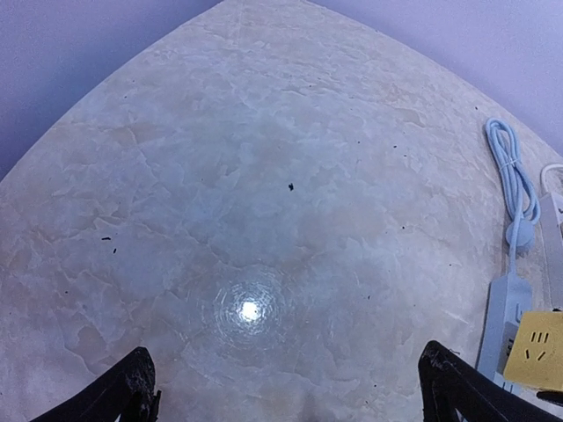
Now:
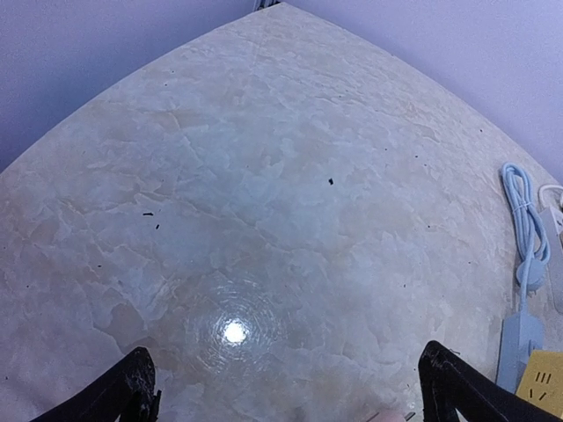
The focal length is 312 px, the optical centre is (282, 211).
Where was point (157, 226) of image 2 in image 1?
[115, 250]
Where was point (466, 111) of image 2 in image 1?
[460, 87]
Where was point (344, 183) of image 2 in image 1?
[306, 187]
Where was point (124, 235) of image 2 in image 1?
[86, 260]
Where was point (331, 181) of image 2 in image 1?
[291, 186]
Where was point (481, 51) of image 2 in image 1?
[474, 21]
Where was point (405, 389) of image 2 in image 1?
[364, 406]
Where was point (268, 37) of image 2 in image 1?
[237, 27]
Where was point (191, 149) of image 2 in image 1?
[147, 165]
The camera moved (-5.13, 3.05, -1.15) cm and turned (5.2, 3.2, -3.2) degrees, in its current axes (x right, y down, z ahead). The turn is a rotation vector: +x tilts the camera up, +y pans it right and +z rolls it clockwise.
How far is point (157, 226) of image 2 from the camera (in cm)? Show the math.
Same point in image 1: (115, 250)
Lens distortion: too large to triangulate
Depth: about 21.6 cm
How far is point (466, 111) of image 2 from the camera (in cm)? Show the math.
Same point in image 1: (460, 87)
Lens distortion: too large to triangulate
Depth: about 46.6 cm
